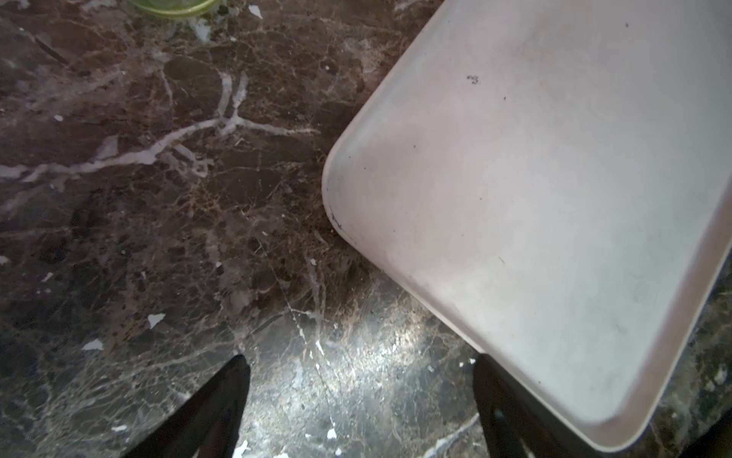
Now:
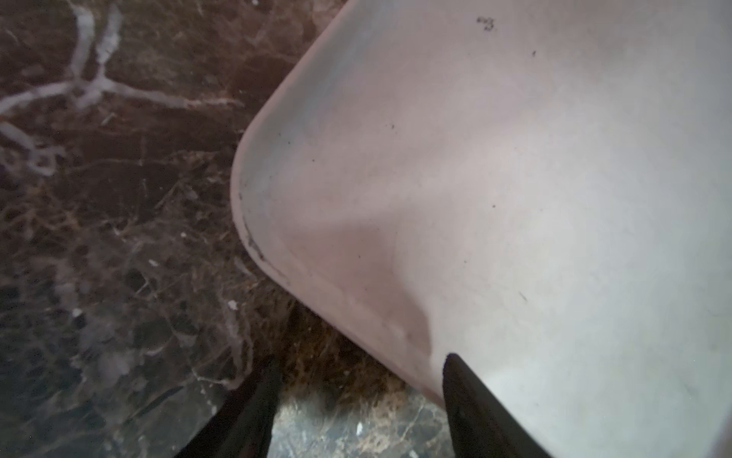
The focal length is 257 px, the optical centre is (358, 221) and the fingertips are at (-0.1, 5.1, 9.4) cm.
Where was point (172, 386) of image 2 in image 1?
[275, 314]
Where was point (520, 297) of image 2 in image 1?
[500, 261]
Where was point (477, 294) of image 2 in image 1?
[471, 257]
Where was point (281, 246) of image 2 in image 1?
[348, 222]
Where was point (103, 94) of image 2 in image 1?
[236, 126]
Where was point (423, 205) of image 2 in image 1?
[435, 197]
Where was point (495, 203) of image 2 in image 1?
[482, 196]
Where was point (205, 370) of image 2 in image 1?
[296, 304]
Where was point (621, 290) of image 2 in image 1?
[568, 257]
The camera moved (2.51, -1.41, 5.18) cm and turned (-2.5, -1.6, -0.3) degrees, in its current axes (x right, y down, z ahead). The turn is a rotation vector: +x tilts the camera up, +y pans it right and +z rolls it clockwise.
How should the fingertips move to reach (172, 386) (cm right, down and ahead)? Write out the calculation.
Match in image 1: (275, 314)
Lens distortion: small
Corrected for the turn = (275, 314) rotated by (2.5, 1.6, 0.3) degrees = (284, 300)
Shift in x = 284 − 172 = 112 px
Pixels from centre = 284 − 358 = -74 px
Depth = (focal length × move right − pixels from centre × move ahead) ÷ shift = (257 × 2.51 − (-74) × 5.18) ÷ 112 = (645.07 − (-383.32)) ÷ 112 = 1028.39 ÷ 112 = 9.2 cm
Right of the camera ≈ -6.6 cm
Down from the camera ≈ 5.5 cm
Offset = (right, down, depth) − fingertips = (-6.6, 5.5, 9.2) − (-0.1, 5.1, 9.4) = (-6.5, 0.4, -0.2) cm
Between the fingers? no
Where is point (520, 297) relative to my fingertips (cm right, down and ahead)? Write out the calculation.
Match in image 1: (500, 261)
Lens distortion: small
Corrected for the turn = (500, 261) rotated by (2.5, 1.6, 0.3) degrees = (508, 251)
Shift in y = 251 − 297 = -46 px
Pixels from centre = 251 − 221 = 30 px
Depth = (focal length × move down − pixels from centre × move ahead) ÷ shift = (257 × (-1.41) − 30 × 5.18) ÷ (-46) = (-362.37 − 155.4) ÷ (-46) = -517.77 ÷ (-46) = 11.3 cm
Right of the camera ≈ 7.2 cm
Down from the camera ≈ 3.1 cm
Offset = (right, down, depth) − fingertips = (7.2, 3.1, 11.3) − (-0.1, 5.1, 9.4) = (7.3, -2.0, 1.9) cm
Between the fingers? no
